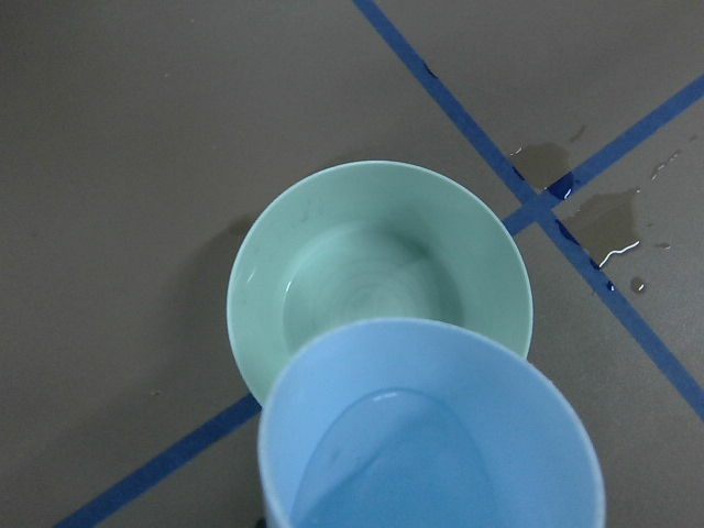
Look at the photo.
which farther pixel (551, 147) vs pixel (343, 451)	pixel (551, 147)
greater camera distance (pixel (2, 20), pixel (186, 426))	pixel (2, 20)
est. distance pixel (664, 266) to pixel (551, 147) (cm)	8.1
